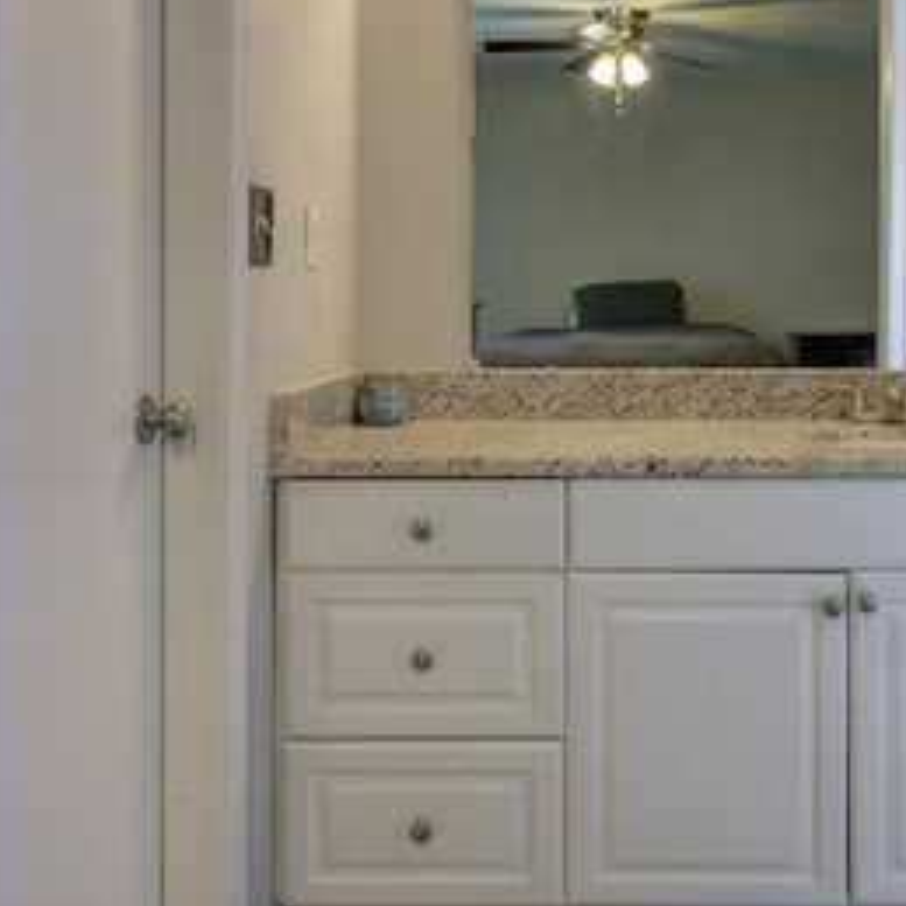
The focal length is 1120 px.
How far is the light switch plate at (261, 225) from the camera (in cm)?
173.7
